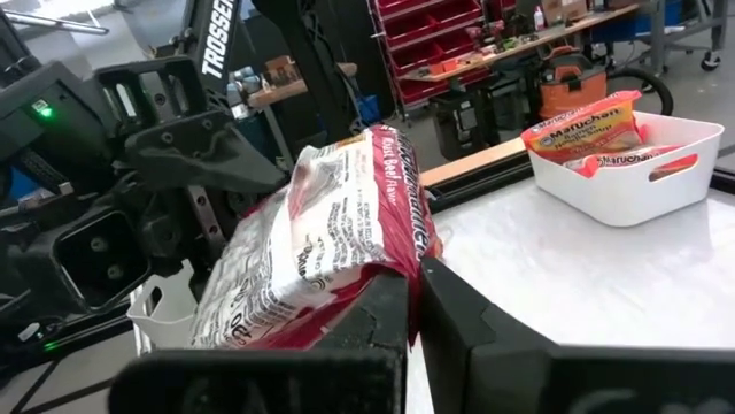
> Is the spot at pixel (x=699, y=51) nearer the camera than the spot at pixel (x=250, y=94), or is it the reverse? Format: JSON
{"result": "spot at pixel (x=250, y=94)"}
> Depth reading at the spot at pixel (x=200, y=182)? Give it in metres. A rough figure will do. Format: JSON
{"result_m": 0.2}
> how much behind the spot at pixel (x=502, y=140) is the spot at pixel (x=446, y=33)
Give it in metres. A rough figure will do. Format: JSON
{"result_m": 0.8}
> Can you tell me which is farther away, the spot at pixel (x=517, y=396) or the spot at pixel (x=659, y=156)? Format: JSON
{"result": "spot at pixel (x=659, y=156)"}
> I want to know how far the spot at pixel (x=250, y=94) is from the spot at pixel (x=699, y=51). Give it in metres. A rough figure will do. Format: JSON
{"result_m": 3.8}
